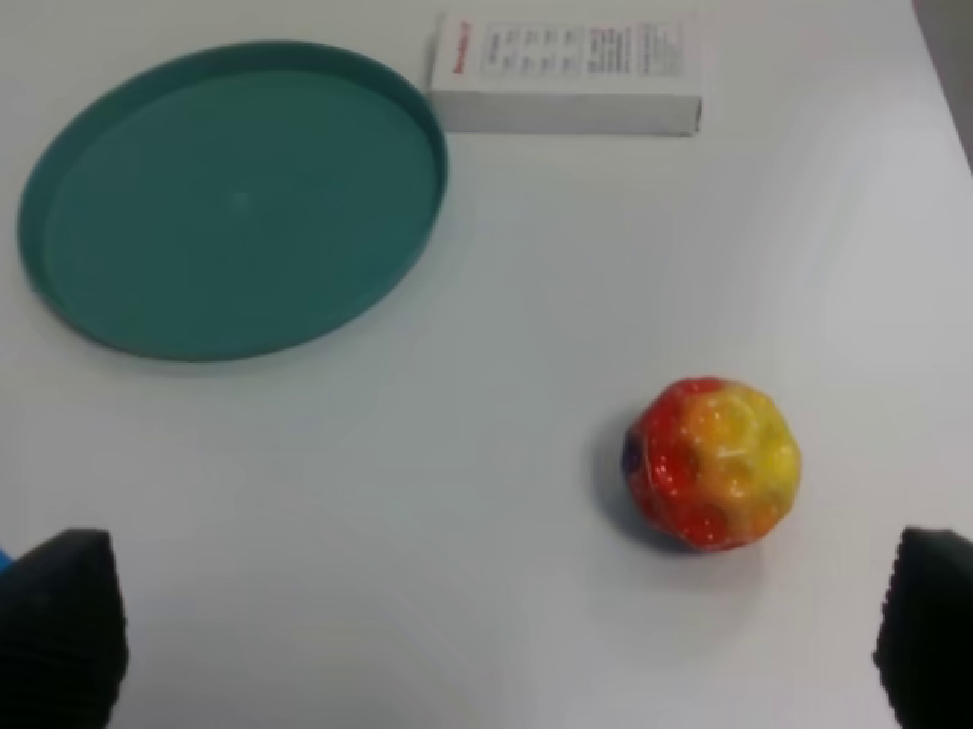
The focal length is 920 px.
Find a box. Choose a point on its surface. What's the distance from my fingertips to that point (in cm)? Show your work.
Where the fingertips would meet: pixel (509, 595), depth ≈ 12.0 cm
Box: pixel (583, 75), depth ≈ 51.9 cm
Ahead = object depth - fingertip depth = 51.9 - 12.0 = 39.9 cm
Right of the fingertips ≈ 4.9 cm
Down from the fingertips ≈ -19.1 cm
Total distance = √(ahead² + right² + down²) = √(39.9² + 4.9² + (-19.1)²) = 44.5 cm
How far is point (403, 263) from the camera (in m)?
0.462
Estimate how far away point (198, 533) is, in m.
0.398
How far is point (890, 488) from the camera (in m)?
0.399
